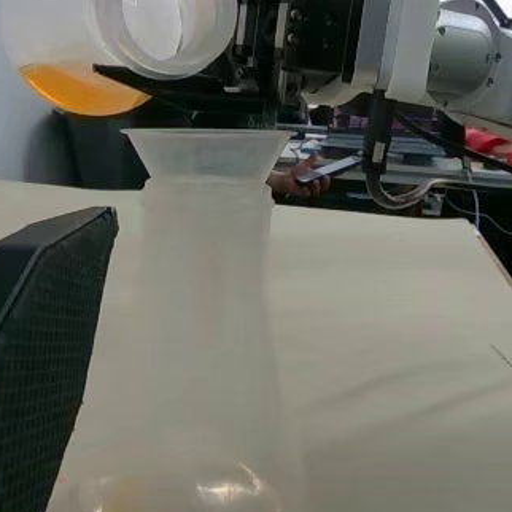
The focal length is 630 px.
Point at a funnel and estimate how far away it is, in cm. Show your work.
Position in the image: (244, 155)
Opposite edges: (138, 153), (278, 156)
Size in pixels = √((278 - 138)² + (156 - 153)²) = 140 px
Physical size ≈ 4.5 cm
Depth = focal length × physical size / size in pixels = 630 × 4.5 / 140 = 20.2 cm
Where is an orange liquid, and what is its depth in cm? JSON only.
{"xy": [73, 88], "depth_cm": 27.3}
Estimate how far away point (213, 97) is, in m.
0.253
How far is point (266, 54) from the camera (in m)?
0.258
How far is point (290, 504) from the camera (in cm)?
24.9
